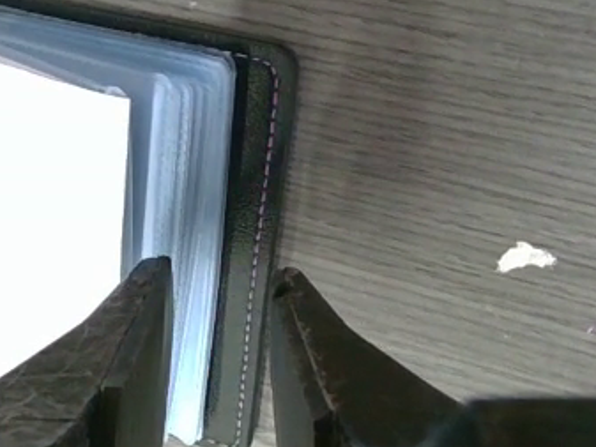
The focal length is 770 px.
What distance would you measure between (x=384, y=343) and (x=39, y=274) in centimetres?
7.5

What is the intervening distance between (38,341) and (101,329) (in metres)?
0.068

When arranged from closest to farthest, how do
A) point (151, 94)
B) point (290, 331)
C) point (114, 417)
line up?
point (114, 417)
point (290, 331)
point (151, 94)

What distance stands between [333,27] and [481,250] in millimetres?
52

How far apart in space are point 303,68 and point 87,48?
4.1 centimetres

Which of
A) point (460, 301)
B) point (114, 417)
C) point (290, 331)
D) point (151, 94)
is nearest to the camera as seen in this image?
point (114, 417)

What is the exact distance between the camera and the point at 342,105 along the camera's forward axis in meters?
0.145

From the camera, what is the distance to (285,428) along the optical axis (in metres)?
0.104

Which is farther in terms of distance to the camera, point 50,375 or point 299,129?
point 299,129

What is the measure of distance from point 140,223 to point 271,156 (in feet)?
0.093

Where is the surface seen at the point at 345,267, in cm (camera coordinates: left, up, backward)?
(-1.0, -0.9, -16.2)

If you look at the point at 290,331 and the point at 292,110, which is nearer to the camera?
the point at 290,331

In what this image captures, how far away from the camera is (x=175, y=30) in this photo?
0.475ft

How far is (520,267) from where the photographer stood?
0.497 feet

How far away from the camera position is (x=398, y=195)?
151 millimetres

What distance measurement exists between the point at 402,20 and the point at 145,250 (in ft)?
0.210

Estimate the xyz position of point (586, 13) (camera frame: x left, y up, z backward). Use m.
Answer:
(-0.047, 0.034, -0.127)

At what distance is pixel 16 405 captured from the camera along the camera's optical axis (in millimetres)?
77

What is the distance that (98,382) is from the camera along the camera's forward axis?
0.281 ft

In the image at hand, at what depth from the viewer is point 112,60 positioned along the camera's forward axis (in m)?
0.137

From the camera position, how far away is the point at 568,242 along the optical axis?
14.7 cm

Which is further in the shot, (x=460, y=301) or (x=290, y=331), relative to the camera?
(x=460, y=301)

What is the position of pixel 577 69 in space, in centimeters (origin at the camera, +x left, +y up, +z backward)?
(-4.7, 2.6, -13.1)
